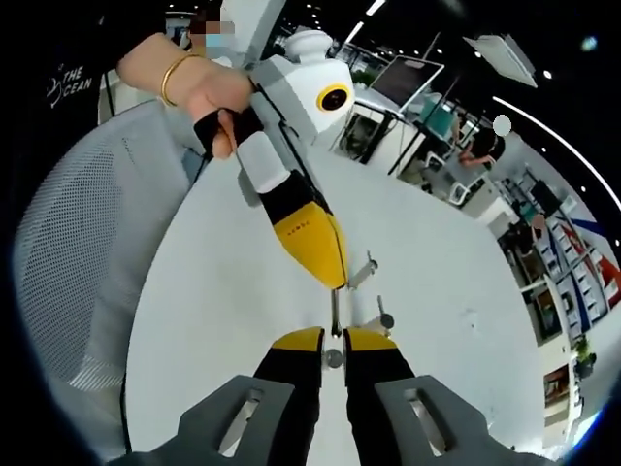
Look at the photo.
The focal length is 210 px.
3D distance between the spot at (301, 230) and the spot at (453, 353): 36.5 centimeters
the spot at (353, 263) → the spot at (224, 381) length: 24.7 centimeters
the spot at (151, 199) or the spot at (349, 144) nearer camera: the spot at (151, 199)
